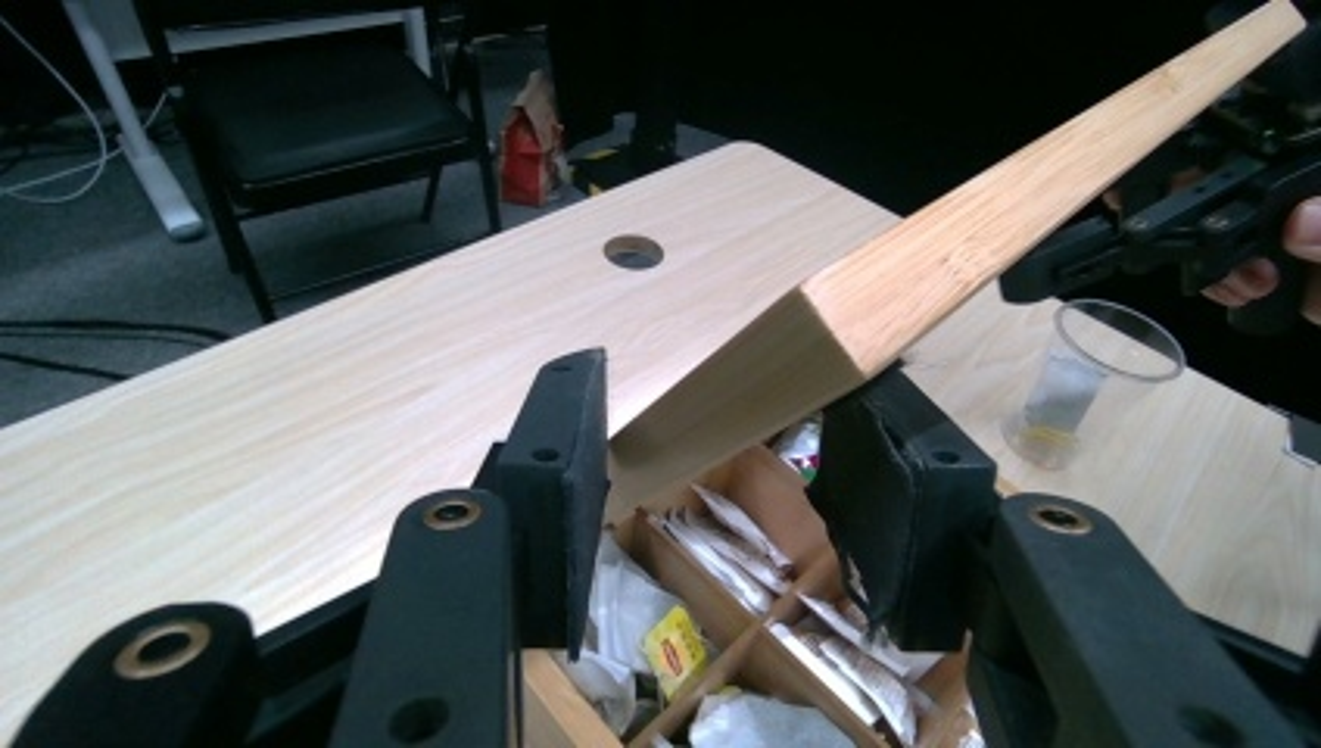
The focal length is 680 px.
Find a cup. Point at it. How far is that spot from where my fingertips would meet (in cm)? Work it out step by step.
Where the fingertips would meet: at (718, 419), depth ≈ 11.4 cm
Cup: at (1113, 356), depth ≈ 39.8 cm
Forward = object depth - fingertip depth = 39.8 - 11.4 = 28.4 cm
Right of the fingertips ≈ 25.9 cm
Down from the fingertips ≈ -1.8 cm
Distance = sqrt(forward^2 + right^2 + down^2) = sqrt(28.4^2 + 25.9^2 + (-1.8)^2) = 38.5 cm
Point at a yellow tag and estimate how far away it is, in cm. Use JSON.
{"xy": [671, 646], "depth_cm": 26.2}
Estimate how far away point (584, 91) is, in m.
1.706
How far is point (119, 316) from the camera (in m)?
1.293
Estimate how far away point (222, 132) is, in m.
1.021
